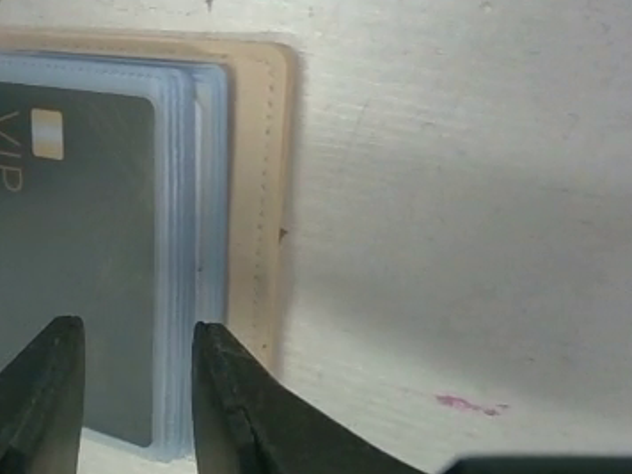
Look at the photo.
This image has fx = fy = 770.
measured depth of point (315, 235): 17 cm.
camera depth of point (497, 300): 17 cm.
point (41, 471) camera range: 9 cm.
